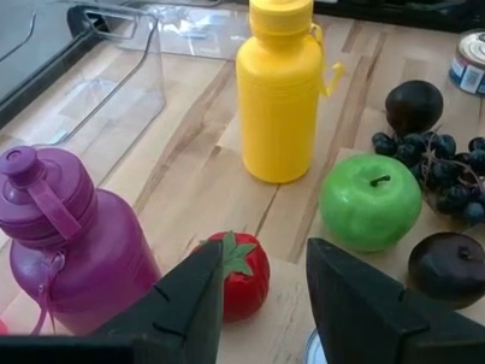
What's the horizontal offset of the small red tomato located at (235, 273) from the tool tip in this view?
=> left by 8 millimeters
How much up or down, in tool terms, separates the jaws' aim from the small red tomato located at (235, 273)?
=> down by 97 millimeters
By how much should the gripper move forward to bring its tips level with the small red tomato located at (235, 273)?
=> 141 millimeters
